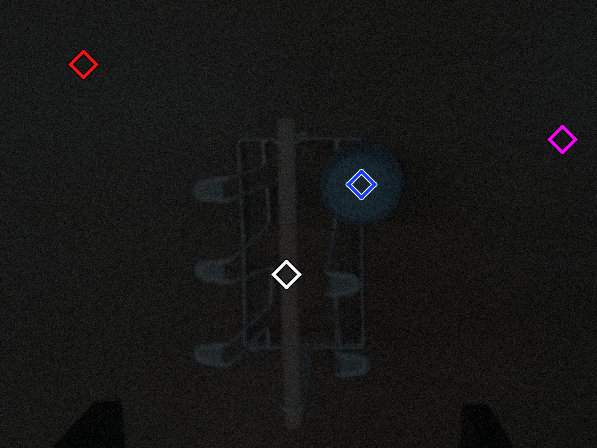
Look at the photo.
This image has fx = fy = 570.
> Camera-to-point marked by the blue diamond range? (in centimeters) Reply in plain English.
About 44.8 cm from the camera.
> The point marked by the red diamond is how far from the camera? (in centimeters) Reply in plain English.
Roughly 61.5 cm from the viewpoint.
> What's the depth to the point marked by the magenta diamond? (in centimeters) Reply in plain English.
It's about 58.5 cm away.
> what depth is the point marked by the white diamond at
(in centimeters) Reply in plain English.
The depth is 44.9 cm.
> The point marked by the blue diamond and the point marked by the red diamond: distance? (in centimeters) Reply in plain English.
Somewhere around 35.3 cm.
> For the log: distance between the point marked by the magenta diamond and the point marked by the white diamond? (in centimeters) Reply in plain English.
Somewhere around 34.2 cm.
